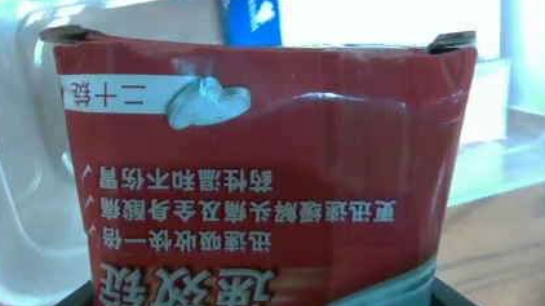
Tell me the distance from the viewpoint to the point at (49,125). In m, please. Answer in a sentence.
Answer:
From the viewpoint of this photo, the point at (49,125) is 0.246 m away.
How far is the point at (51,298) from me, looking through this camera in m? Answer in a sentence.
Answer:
The range from the camera to the point at (51,298) is 0.173 m.
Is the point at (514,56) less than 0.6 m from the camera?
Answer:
yes
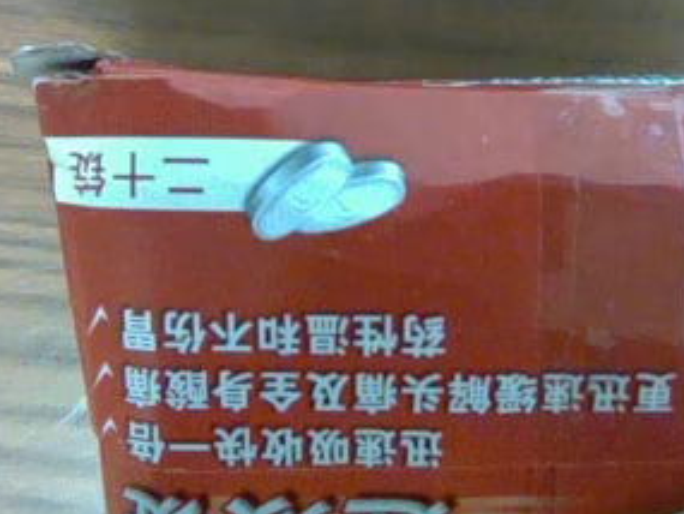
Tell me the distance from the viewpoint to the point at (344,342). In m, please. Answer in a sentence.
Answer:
From the viewpoint of this photo, the point at (344,342) is 0.065 m away.
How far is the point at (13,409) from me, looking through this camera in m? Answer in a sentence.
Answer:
The range from the camera to the point at (13,409) is 0.137 m.
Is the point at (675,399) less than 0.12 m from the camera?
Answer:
yes
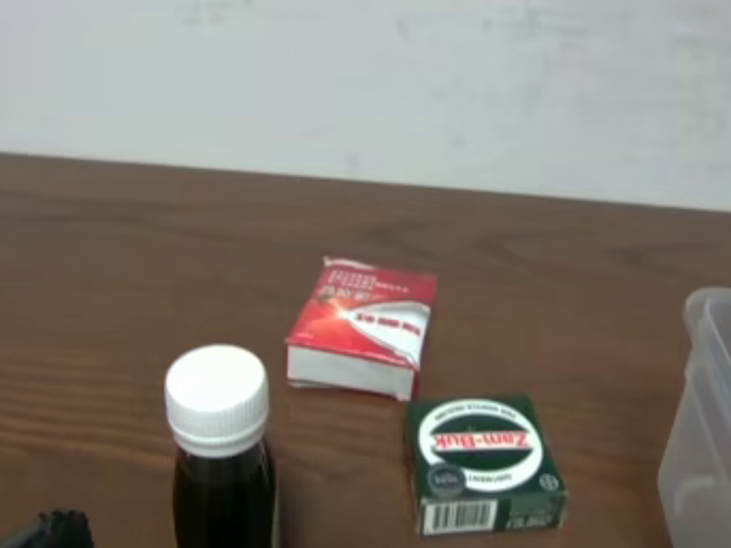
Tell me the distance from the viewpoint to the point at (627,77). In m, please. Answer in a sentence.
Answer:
From the viewpoint of this photo, the point at (627,77) is 0.552 m away.
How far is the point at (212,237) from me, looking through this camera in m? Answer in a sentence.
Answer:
The range from the camera to the point at (212,237) is 0.520 m.
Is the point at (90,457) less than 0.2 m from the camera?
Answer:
no
